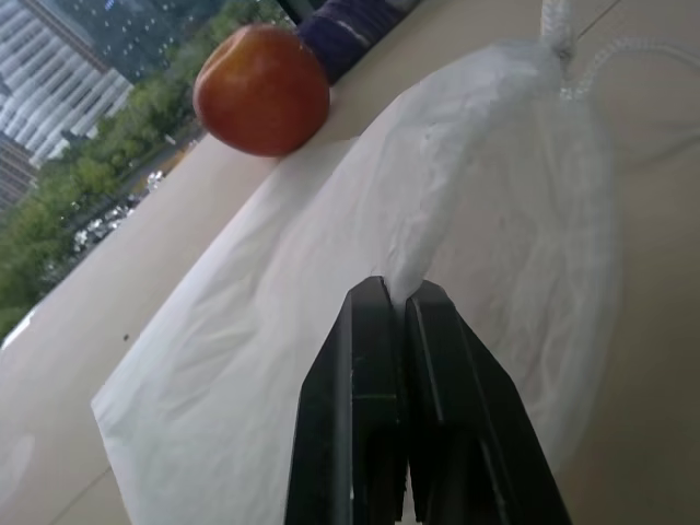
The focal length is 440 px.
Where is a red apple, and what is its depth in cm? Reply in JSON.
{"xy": [260, 86], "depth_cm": 26.4}
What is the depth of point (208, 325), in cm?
20.8
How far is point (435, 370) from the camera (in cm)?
6.4
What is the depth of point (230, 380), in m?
0.18
